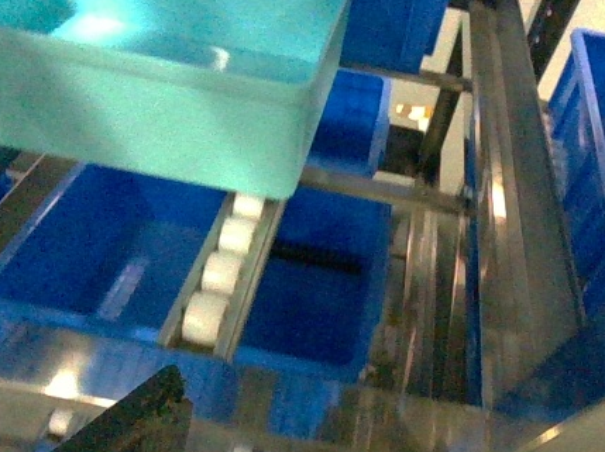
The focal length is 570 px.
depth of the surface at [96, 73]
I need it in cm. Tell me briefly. In this image, the depth of the surface at [96, 73] is roughly 38.1 centimeters.
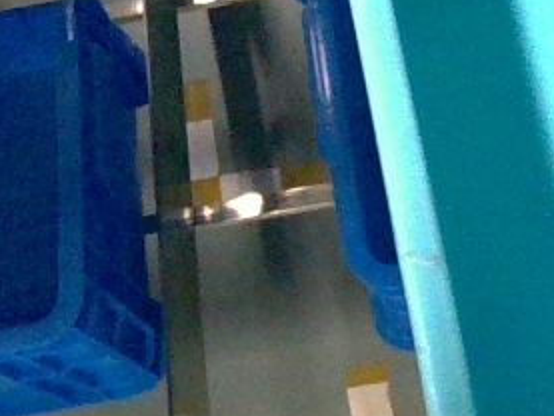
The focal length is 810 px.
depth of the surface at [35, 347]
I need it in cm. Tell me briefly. In this image, the depth of the surface at [35, 347] is roughly 49.3 centimeters.
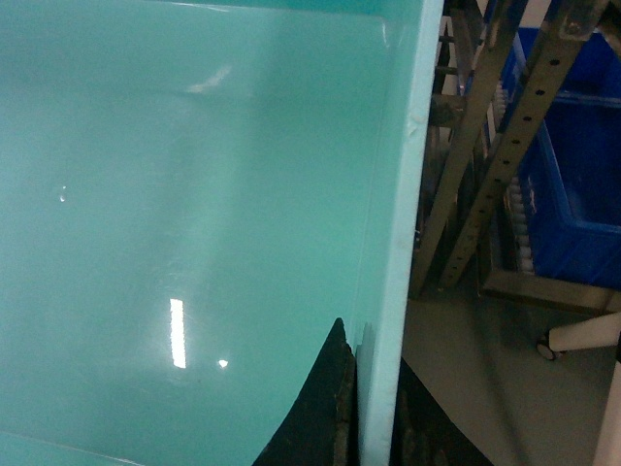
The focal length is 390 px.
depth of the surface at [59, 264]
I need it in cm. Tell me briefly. In this image, the depth of the surface at [59, 264] is roughly 18.0 centimeters.
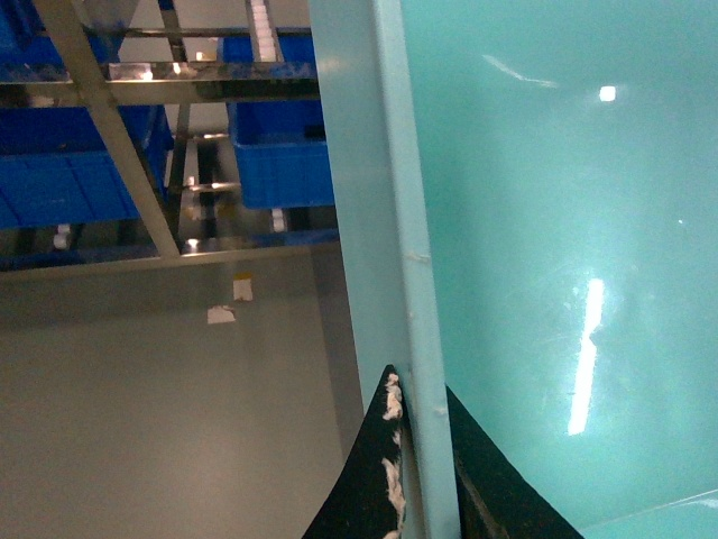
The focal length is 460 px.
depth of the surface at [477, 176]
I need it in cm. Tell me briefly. In this image, the depth of the surface at [477, 176] is roughly 17.2 centimeters.
